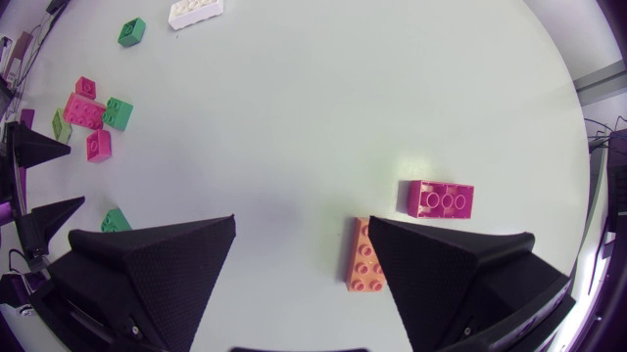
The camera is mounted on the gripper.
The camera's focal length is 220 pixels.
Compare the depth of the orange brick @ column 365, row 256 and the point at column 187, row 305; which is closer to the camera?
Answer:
It's the point at column 187, row 305.
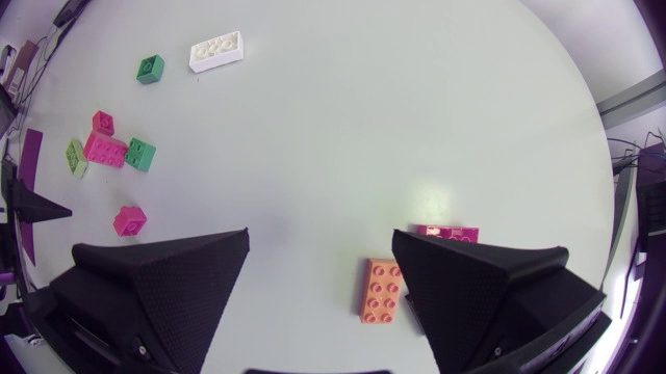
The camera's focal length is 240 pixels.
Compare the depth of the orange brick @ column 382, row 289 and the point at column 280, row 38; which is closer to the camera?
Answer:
It's the orange brick @ column 382, row 289.
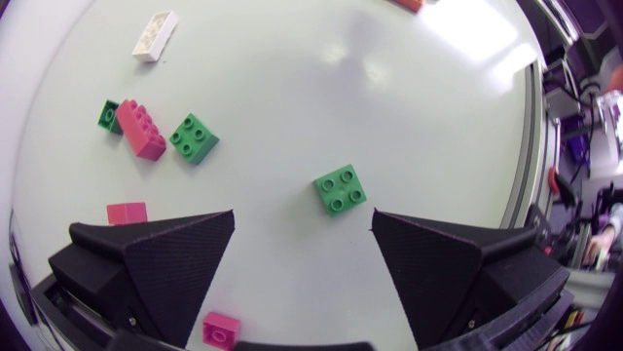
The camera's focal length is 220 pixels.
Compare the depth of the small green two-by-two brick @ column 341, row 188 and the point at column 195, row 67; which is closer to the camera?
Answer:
It's the small green two-by-two brick @ column 341, row 188.
